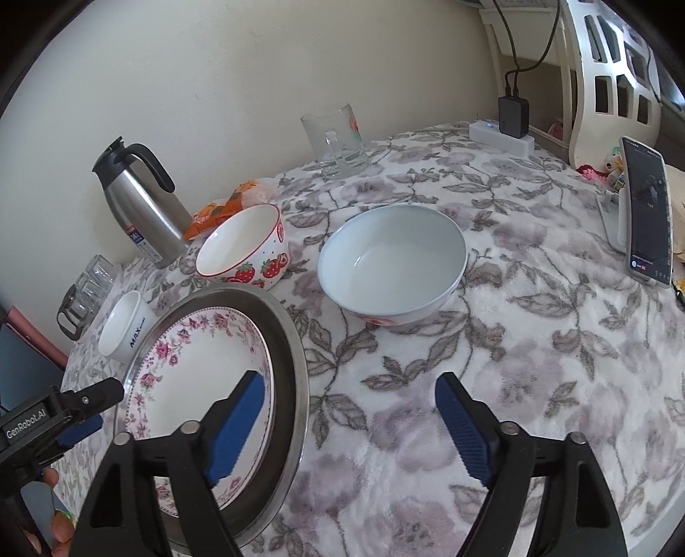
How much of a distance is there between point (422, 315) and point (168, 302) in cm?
37.9

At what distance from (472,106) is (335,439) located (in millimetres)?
667

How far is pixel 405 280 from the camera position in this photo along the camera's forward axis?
209 millimetres

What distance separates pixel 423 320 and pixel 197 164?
56.5 centimetres

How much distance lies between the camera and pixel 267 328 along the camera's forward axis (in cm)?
17.8

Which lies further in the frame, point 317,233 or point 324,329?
point 317,233

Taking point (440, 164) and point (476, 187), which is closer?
point (476, 187)

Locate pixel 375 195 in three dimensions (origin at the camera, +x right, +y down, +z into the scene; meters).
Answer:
(0.037, -0.141, 0.328)

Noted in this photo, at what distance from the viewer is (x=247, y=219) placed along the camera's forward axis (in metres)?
0.303

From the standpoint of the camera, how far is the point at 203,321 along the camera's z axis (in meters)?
0.218

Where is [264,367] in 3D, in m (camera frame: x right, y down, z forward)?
(-0.058, 0.046, 0.173)

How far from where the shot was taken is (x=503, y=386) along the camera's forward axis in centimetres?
15.6

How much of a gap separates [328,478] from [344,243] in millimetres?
187

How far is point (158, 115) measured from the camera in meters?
0.340

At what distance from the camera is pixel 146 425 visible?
17.5 cm

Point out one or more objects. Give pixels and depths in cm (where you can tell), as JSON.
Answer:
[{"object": "blue bowl", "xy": [392, 262], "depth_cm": 22.1}, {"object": "plate", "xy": [189, 373], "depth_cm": 21.4}, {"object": "strawberry bowl", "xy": [244, 244], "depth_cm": 32.2}, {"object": "power strip", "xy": [501, 137], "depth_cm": 30.8}, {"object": "pan", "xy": [296, 356], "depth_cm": 15.3}, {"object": "stand", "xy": [613, 223]}]

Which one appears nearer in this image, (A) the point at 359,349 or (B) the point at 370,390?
(B) the point at 370,390

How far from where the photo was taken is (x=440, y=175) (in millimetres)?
313
